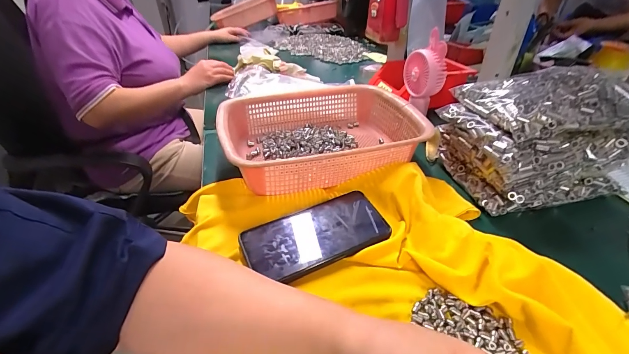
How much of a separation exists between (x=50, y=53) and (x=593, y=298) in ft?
3.177

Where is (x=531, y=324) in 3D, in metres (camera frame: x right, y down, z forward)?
(0.187, 0.126, 0.264)

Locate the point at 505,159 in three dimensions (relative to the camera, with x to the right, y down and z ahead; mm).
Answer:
(215, -19, 346)

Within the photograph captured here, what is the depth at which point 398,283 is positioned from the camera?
1.044 ft

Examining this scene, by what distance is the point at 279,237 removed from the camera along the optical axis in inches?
13.53

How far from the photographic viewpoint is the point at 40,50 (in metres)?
0.663

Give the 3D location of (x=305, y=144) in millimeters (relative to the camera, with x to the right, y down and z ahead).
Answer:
(-14, -51, 478)

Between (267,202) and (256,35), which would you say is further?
(256,35)

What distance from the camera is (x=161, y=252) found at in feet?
0.824

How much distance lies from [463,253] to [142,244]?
0.987ft

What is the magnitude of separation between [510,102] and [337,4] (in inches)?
49.37

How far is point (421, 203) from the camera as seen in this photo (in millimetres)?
362

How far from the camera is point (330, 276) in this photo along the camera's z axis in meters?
0.325

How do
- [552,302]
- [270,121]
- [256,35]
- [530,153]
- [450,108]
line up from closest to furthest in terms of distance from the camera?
1. [552,302]
2. [530,153]
3. [450,108]
4. [270,121]
5. [256,35]

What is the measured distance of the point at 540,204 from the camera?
0.402 m

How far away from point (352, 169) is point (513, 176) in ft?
0.612

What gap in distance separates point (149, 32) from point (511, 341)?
1058 millimetres

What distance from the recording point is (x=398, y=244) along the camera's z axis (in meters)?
0.338

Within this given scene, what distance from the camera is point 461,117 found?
421 mm

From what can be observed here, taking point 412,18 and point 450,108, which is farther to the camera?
point 412,18

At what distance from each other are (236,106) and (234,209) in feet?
0.653

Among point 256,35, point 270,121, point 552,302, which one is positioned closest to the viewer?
point 552,302

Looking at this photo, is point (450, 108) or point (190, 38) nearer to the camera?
point (450, 108)
